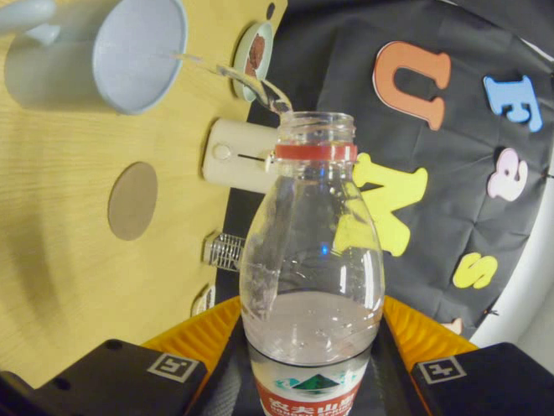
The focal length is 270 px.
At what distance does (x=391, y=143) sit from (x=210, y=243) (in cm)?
63.4

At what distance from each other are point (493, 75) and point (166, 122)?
1.17 metres

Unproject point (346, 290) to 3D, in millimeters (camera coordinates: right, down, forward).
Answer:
(23, 33, 88)

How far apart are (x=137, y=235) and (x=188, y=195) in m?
0.16

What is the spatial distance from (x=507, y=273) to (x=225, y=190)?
1361 millimetres

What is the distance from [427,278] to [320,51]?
1.03 metres

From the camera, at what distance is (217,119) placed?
474mm

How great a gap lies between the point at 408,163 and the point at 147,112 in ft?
2.62

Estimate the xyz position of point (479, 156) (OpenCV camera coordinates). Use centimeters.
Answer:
(75.5, -21.3, 81.0)

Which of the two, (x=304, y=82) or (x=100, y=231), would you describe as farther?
(x=304, y=82)

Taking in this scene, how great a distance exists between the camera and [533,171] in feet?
2.70

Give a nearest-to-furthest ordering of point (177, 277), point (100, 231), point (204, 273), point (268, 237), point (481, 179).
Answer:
1. point (268, 237)
2. point (100, 231)
3. point (177, 277)
4. point (204, 273)
5. point (481, 179)

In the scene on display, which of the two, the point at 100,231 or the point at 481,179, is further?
the point at 481,179

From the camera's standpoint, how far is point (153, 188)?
31.6 centimetres

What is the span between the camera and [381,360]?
0.290 ft

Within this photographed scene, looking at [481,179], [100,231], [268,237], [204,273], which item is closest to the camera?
[268,237]

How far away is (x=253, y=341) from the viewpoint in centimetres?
10.1

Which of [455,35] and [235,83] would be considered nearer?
[235,83]

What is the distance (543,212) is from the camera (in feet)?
2.90

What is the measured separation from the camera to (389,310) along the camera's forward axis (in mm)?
109

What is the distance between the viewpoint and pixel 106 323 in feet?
0.76

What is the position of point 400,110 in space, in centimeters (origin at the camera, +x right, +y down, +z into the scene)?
(38.9, -35.8, 76.4)

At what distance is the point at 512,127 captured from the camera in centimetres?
77.3
